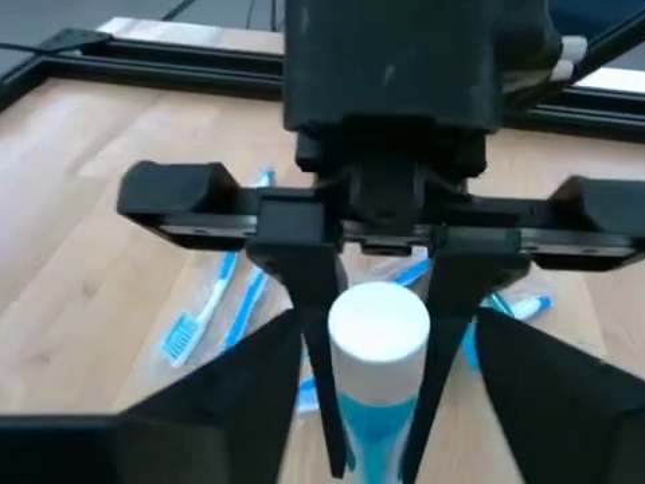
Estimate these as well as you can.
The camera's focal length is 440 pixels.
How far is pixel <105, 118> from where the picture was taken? 0.442m
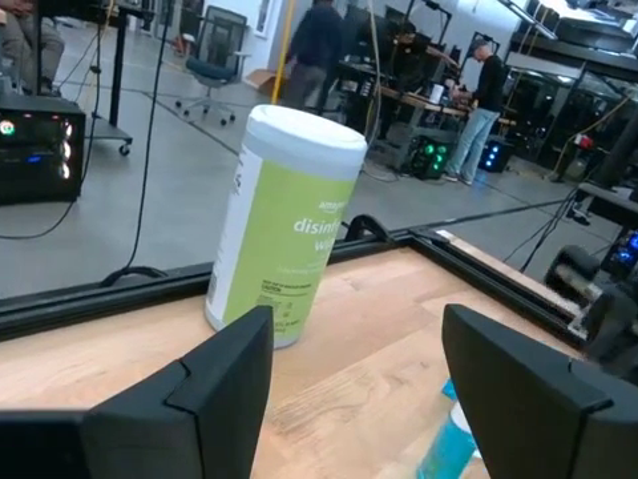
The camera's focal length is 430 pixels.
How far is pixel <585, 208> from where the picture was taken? 1.269m
